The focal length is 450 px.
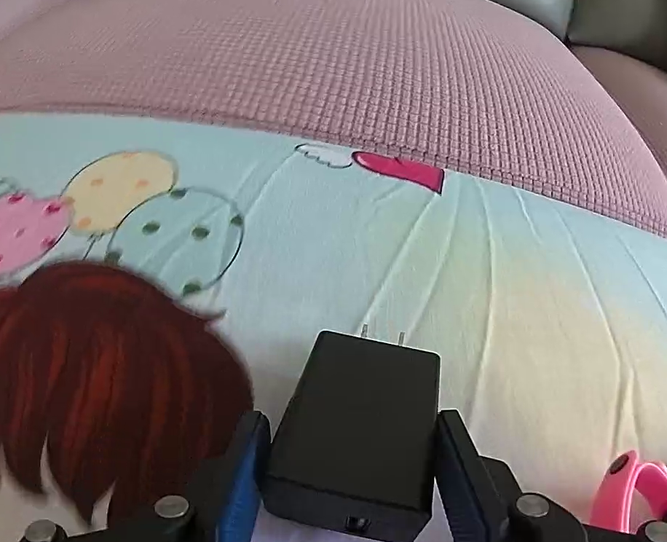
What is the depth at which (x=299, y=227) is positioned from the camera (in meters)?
0.196

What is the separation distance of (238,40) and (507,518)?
37.1cm

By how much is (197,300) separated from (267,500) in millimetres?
83

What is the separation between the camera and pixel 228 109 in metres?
0.274

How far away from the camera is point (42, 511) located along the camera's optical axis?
0.104 meters

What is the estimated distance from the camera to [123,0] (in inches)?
15.78

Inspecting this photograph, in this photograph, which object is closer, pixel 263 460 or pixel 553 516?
pixel 553 516

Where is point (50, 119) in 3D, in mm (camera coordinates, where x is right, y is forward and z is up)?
(-185, 240, 103)

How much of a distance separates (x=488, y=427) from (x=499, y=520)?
0.268ft

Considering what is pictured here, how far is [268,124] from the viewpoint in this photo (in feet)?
0.878

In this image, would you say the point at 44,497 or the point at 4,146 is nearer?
the point at 44,497

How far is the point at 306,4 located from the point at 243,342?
38.1 cm

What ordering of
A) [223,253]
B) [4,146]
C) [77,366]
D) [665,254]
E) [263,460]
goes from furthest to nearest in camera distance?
[665,254], [4,146], [223,253], [77,366], [263,460]

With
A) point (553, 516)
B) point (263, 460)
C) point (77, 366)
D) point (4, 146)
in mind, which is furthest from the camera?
point (4, 146)

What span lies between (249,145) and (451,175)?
0.115m

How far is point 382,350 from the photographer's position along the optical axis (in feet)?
0.424

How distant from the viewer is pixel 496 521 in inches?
2.74

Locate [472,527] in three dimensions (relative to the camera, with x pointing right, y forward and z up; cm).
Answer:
(2.7, 7.4, -5.0)

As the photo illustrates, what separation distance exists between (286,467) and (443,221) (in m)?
0.148

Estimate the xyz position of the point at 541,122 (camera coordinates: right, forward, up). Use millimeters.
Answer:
(165, 319, 123)

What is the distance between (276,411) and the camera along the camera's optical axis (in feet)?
0.461

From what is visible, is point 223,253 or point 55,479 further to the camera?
point 223,253

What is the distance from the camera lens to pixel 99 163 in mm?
208
